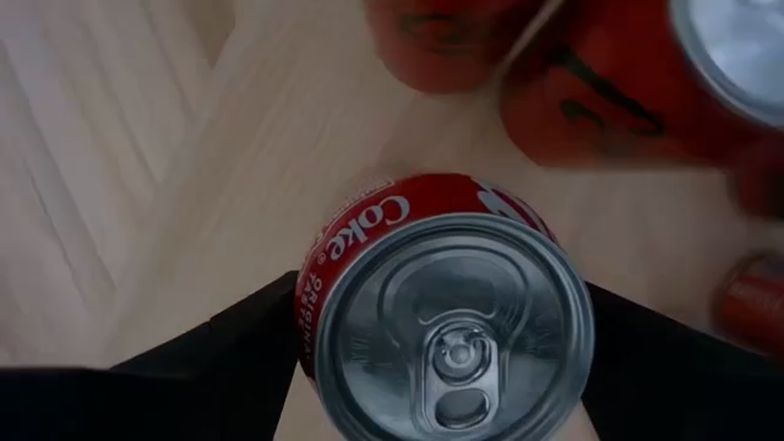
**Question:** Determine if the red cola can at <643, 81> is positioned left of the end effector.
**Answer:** nope

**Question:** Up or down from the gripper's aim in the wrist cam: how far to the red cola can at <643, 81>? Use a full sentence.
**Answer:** To bring the jaws onto the red cola can at <643, 81> vertically in the wrist view, the gripper should travel 5.5 cm up.

